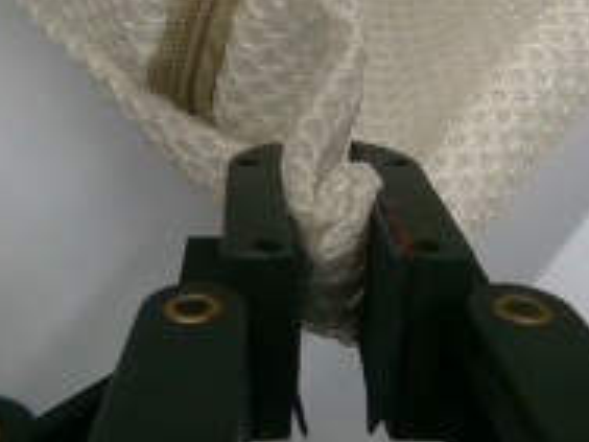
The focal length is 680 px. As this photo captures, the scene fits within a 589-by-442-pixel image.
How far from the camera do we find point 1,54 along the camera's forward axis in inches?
6.41

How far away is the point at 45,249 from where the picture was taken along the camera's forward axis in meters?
0.150

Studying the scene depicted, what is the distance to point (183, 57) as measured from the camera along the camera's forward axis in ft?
0.369

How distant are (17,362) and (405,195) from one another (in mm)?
98

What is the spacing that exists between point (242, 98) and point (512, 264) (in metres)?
0.073

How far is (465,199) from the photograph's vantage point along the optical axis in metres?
0.110

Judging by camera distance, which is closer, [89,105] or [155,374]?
[155,374]

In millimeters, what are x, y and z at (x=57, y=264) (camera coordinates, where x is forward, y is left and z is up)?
(149, 53, -10)

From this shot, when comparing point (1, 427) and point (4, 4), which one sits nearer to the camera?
point (1, 427)

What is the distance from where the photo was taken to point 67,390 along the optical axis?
142 mm

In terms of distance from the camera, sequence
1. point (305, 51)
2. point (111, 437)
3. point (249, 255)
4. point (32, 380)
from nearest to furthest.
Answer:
point (111, 437) → point (249, 255) → point (305, 51) → point (32, 380)

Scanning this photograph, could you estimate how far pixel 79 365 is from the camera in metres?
0.143

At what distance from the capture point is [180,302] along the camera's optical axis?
6.7 cm

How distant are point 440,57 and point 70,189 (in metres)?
0.086

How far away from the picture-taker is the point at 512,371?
6.1 centimetres

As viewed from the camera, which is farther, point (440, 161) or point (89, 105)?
point (89, 105)

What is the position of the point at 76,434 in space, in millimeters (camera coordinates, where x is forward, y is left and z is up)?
(64, 20, -20)

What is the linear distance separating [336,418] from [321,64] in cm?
7.4

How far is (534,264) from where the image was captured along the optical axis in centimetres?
15.1

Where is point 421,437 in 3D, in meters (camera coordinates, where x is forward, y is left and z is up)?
(0.081, -0.014, -0.024)

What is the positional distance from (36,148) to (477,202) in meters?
0.102

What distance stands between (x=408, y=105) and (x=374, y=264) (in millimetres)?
54

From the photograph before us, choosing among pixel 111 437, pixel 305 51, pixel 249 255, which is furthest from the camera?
pixel 305 51
